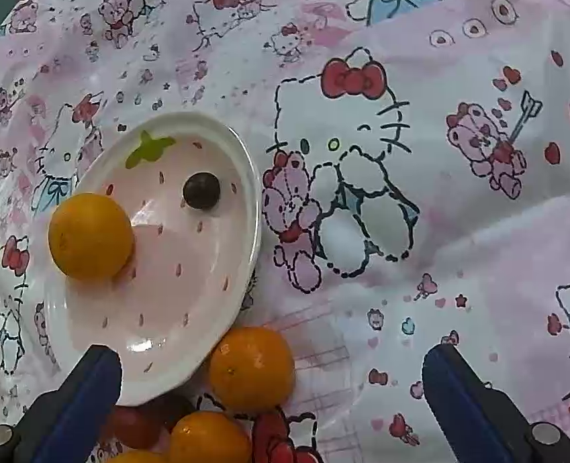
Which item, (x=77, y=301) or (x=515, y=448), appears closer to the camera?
(x=515, y=448)

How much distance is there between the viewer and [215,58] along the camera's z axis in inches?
12.16

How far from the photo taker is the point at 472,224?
180 mm

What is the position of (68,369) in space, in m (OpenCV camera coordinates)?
(-0.145, 0.093, 0.241)

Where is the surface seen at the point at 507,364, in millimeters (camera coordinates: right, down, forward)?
(92, 54, 146)

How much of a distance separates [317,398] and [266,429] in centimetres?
3.3

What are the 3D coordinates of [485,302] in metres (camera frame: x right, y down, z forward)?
(0.088, 0.031, 0.165)

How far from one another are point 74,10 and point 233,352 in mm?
532

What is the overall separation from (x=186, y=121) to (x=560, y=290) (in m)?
0.241

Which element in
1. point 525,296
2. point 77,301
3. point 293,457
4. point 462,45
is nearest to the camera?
point 525,296

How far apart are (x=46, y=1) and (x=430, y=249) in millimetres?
606

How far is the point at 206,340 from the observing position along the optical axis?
0.202 m

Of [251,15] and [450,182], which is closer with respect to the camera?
[450,182]

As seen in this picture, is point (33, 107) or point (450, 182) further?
point (33, 107)

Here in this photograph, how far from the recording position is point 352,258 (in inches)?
7.94

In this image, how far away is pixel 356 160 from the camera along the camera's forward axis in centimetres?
20.8

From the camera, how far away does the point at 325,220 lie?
0.693 feet

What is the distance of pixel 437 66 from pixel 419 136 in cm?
4.7

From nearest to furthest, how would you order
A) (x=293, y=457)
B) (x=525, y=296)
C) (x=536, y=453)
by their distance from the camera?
(x=536, y=453), (x=525, y=296), (x=293, y=457)

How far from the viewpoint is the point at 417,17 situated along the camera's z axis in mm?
222

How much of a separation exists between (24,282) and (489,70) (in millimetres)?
383

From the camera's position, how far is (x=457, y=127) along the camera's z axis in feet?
0.608

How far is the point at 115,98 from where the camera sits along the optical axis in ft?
1.076
